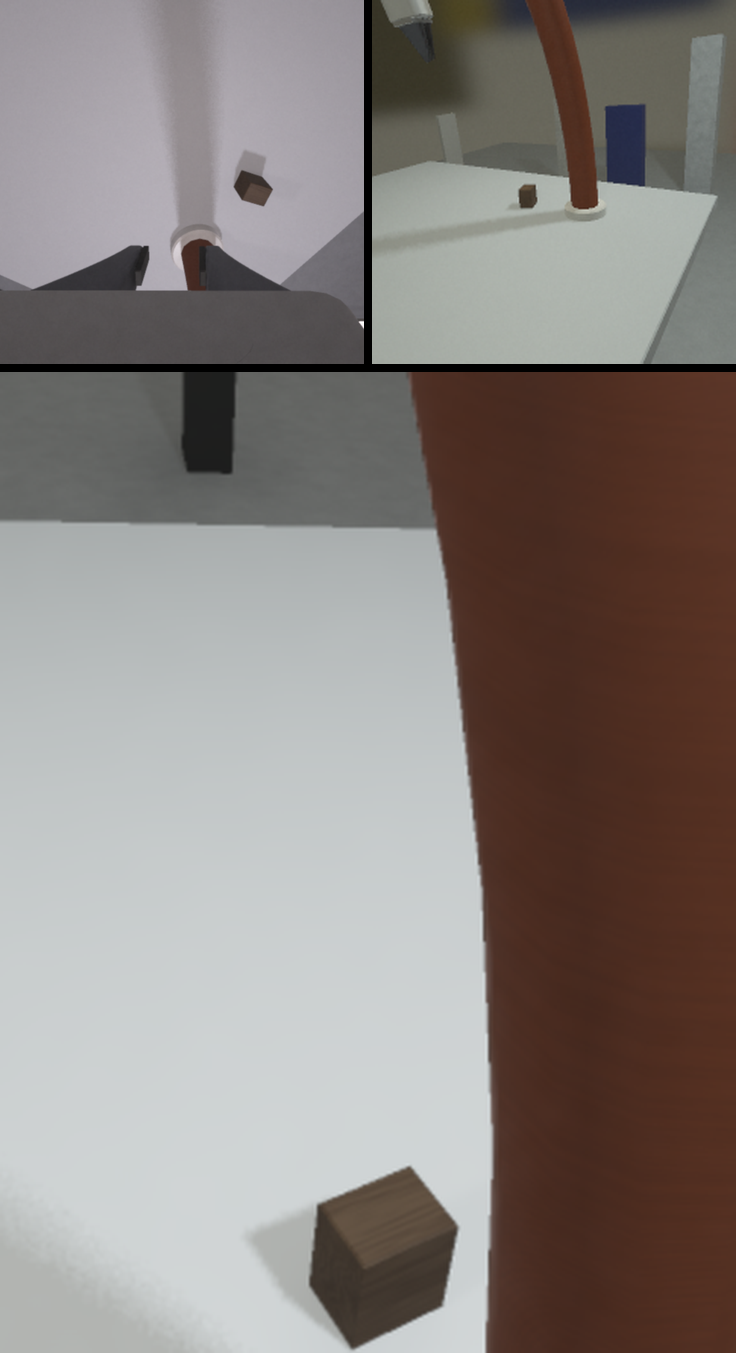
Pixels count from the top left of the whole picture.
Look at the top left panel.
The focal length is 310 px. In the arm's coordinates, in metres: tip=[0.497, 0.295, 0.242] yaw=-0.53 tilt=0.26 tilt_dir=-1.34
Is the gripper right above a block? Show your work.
Block: pixel (252, 188)
Spot straight below the gripper: (148, 103)
Error right in the image ~ 0.141 m
Error up in the image ~ -0.119 m
Image right, in the arm's axes = (cos(yaw), sin(yaw)) = (cos(-0.53), sin(-0.53)) = (0.863, -0.506)
Image up, in the arm's axes = (-sin(yaw), cos(yaw)) = (0.506, 0.863)
Move = error right * image right + error up * image up = 0.141 * (0.863, -0.506) + (-0.119) * (0.506, 0.863) = (0.061, -0.174) m
Goal = tip + move = (0.497, 0.295) + (0.061, -0.174) = (0.558, 0.121) m
Distance to move = sqrt(0.061**2 + (-0.174)**2) = 0.184 m
Lined up (within 0.02 m)? 0.184 >= 0.02, so no
